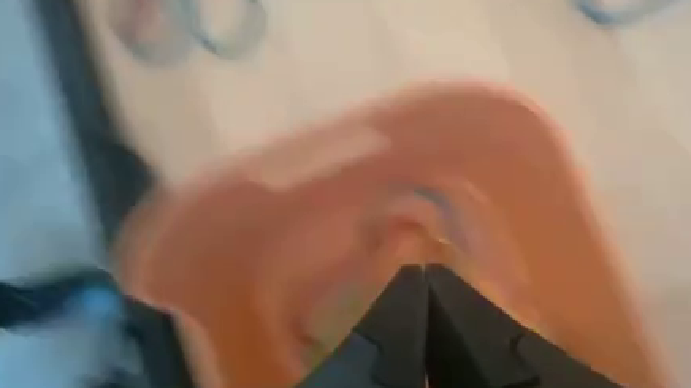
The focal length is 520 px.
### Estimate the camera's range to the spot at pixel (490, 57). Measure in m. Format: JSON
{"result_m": 0.24}

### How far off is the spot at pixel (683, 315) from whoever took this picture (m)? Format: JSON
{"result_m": 0.21}

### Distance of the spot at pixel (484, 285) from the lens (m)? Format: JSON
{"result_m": 0.22}

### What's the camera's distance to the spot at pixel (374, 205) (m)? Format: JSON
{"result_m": 0.23}

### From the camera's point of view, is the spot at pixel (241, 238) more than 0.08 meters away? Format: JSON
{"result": true}

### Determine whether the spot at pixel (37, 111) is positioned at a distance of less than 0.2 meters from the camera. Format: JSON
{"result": false}

